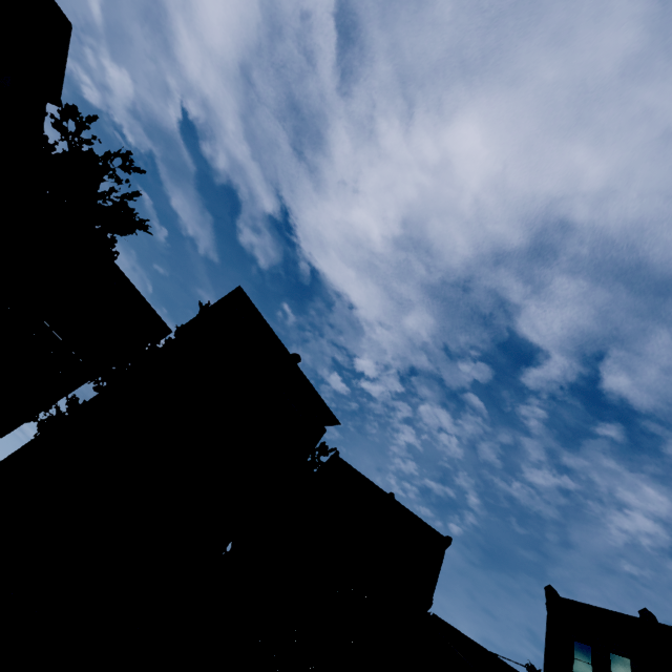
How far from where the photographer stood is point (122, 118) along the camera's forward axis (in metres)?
77.7

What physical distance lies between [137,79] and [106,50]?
22.1ft

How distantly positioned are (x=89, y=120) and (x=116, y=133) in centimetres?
8896

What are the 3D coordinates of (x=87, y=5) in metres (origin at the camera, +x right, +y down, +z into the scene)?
(-52.01, -69.17, 70.38)

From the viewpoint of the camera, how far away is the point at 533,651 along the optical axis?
7825cm

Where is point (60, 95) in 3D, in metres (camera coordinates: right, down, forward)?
(-15.80, -13.82, 19.27)

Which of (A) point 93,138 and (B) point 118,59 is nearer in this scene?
(A) point 93,138

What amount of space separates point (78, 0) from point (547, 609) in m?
120

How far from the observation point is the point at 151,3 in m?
75.4

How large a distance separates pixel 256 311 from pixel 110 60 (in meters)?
92.0

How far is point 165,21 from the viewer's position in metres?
77.5

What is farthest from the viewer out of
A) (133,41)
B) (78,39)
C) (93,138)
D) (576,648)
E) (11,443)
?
(133,41)

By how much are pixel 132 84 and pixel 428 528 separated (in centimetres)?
10446

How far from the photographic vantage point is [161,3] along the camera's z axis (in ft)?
250

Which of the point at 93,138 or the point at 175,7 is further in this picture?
the point at 175,7

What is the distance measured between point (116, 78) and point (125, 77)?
2.00m

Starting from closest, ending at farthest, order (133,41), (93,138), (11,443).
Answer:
(93,138)
(11,443)
(133,41)

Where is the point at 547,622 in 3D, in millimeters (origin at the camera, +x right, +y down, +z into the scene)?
(13971, 18894, 22188)

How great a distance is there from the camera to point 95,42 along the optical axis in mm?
72625

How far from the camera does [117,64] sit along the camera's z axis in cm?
7556

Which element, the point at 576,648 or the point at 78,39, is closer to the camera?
the point at 576,648

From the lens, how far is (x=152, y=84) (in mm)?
79438

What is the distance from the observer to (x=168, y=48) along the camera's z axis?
79.4 meters
